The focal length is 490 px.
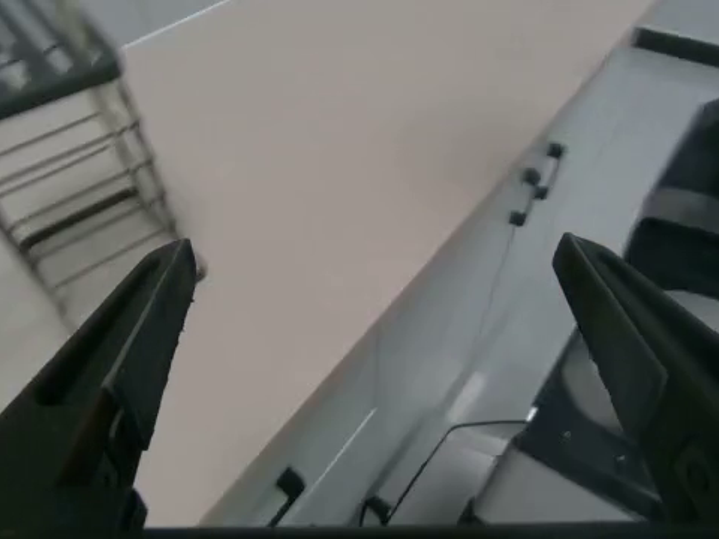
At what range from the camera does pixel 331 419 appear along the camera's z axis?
0.445 m

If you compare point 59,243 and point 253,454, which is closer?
point 253,454

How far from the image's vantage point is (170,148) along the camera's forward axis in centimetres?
55.6

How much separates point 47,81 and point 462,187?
376 mm

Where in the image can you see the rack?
[21,120]

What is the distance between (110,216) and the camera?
47.3 cm

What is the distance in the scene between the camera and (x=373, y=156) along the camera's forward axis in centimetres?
54.9

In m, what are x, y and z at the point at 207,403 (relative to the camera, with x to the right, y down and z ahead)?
(-0.110, 0.097, 0.349)

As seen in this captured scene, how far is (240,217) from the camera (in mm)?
478

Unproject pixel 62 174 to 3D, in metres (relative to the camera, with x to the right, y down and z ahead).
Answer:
(-0.326, -0.104, 0.523)

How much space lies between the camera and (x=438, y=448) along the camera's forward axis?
1.152 meters

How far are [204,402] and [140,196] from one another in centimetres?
24.8

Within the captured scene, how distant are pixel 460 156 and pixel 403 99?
13.3 cm

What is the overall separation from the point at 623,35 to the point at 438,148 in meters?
0.432

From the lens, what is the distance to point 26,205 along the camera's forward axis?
48.7 centimetres

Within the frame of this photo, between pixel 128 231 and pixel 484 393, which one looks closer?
pixel 128 231

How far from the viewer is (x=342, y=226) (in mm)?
473

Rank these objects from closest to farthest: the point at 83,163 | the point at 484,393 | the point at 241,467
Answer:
1. the point at 241,467
2. the point at 83,163
3. the point at 484,393
